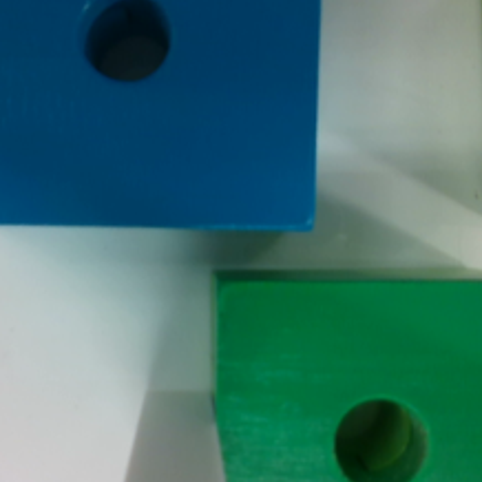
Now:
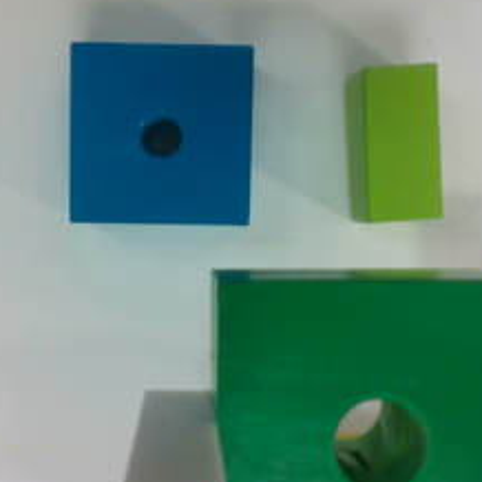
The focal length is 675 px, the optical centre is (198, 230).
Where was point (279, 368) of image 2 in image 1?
moved
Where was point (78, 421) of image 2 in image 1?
out of view
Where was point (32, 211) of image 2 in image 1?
out of view
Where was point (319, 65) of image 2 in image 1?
out of view
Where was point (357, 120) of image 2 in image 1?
out of view
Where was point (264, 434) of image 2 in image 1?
moved
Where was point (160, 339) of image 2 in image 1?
[123, 455]
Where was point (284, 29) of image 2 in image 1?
out of view
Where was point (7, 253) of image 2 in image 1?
out of view
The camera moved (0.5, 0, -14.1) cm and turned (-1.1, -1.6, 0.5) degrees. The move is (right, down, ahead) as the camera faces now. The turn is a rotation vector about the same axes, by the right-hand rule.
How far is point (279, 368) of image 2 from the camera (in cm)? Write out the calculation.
Match in image 1: it moved, so can't triangulate
Depth by eye ≈ 11.6 cm
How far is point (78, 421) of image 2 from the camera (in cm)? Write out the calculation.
Match in image 1: out of view, so can't triangulate
Depth by eye ≈ 29.4 cm
